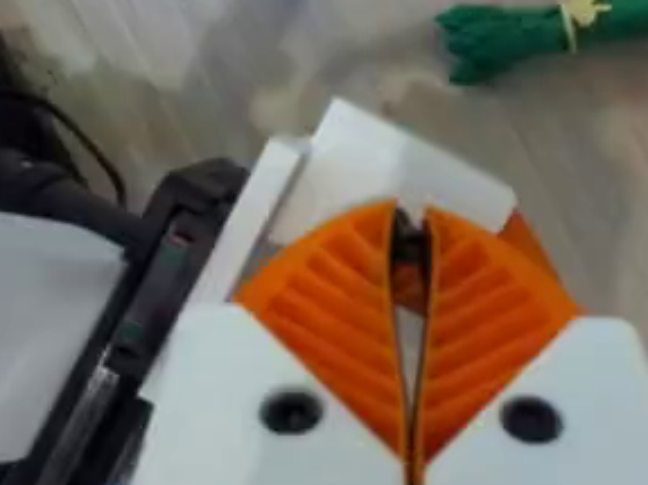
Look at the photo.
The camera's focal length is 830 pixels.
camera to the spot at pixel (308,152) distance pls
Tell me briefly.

Looks like 211 mm.

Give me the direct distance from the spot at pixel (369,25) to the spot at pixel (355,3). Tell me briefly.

Looks like 12 mm.

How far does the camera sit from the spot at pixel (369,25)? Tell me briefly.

Roughly 369 mm from the viewpoint.

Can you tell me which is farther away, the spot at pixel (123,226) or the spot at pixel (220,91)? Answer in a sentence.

The farther one is the spot at pixel (220,91).

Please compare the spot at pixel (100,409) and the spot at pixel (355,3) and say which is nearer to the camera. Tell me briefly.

Going with the spot at pixel (100,409).

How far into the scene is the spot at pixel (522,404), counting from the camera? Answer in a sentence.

The spot at pixel (522,404) sits about 119 mm away.

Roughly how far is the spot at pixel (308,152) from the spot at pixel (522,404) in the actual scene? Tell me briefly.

108 mm or so.

